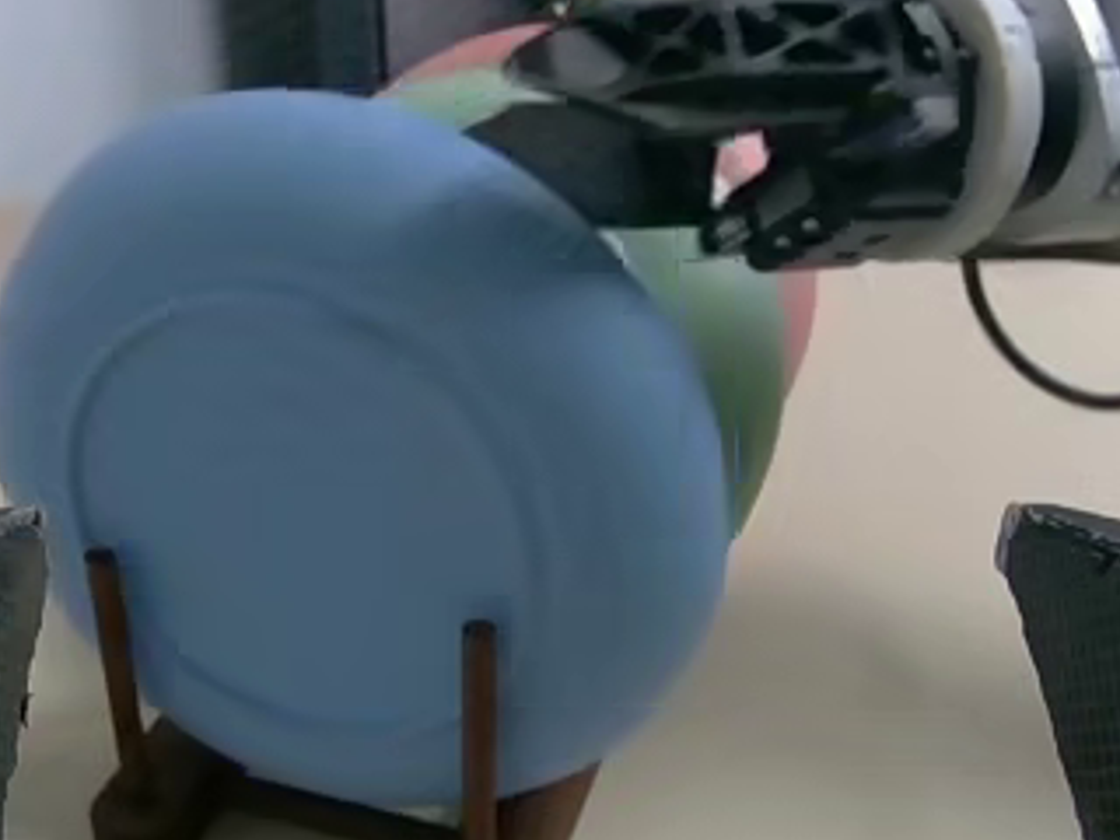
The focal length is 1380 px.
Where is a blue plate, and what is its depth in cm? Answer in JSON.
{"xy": [365, 407], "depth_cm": 27.9}
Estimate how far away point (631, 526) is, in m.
0.276
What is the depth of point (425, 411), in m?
0.276
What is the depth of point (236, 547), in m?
0.309
